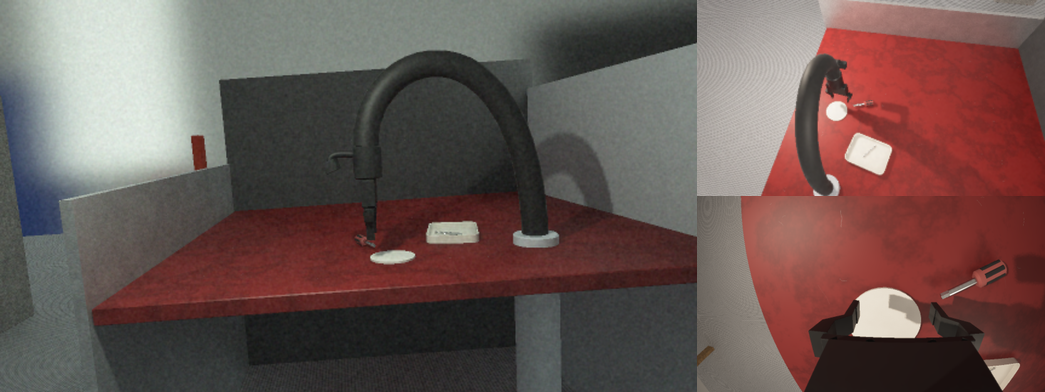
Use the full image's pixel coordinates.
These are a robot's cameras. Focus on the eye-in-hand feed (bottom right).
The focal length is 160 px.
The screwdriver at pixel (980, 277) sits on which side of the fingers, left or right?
right
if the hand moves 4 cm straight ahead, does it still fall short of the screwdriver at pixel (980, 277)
nope
